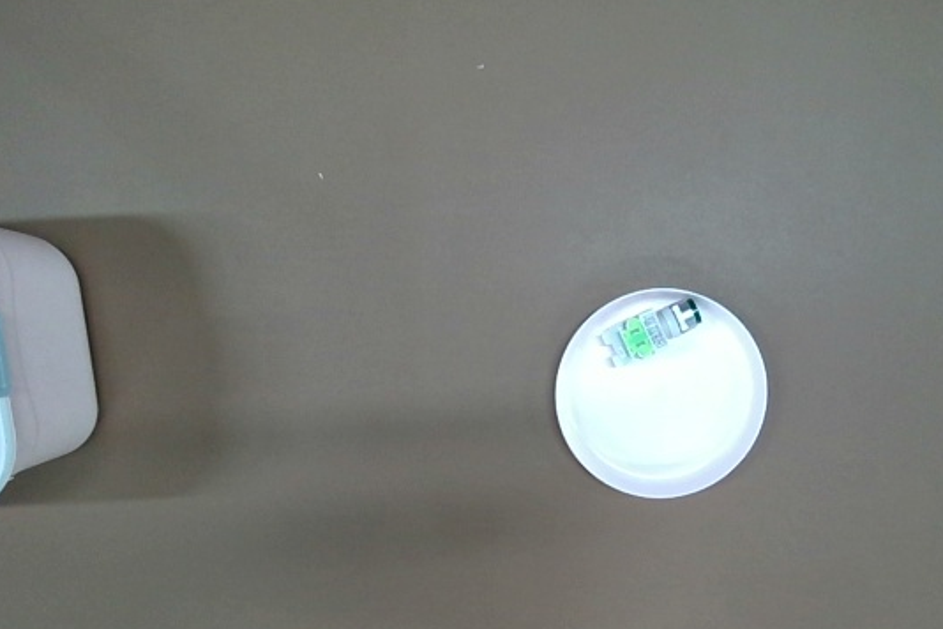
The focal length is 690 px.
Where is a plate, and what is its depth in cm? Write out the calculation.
Location: (657, 417)
Opposite edges: (555, 393), (765, 393)
Apparent span = 765 - 555 = 210 px
True span ~ 18.3 cm
Depth = focal length * true span / apparent span = 690 * 18.3 / 210 = 60.1 cm
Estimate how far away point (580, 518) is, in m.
0.631
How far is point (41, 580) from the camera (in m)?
0.655
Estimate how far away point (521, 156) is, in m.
0.586
